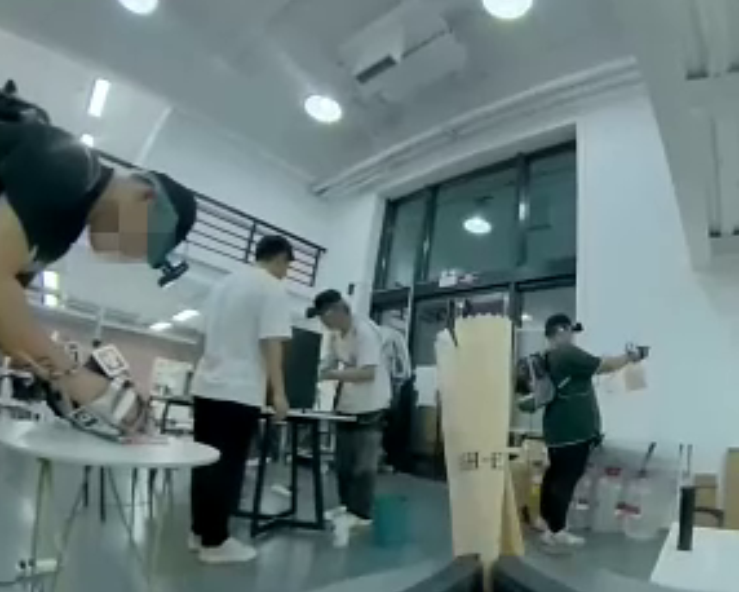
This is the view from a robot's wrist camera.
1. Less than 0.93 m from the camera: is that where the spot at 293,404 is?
no
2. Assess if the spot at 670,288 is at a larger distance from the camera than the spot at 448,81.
no
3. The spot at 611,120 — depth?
about 3.69 m
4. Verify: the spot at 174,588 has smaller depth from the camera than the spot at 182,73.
yes
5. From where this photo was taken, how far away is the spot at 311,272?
about 6.52 m
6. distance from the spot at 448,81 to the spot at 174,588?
about 5.79 m
